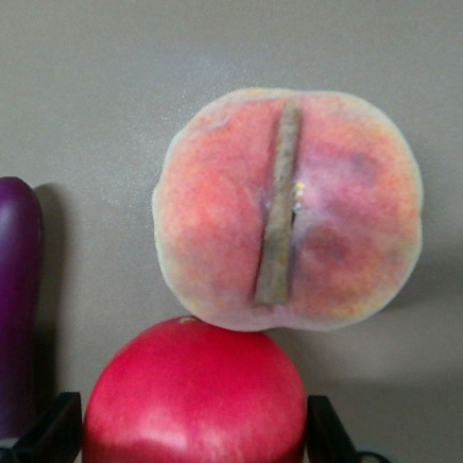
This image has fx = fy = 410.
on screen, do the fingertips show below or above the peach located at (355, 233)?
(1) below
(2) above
(1)
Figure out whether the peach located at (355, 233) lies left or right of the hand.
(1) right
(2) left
(1)
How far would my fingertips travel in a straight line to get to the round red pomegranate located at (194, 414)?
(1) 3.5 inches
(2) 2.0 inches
(2)
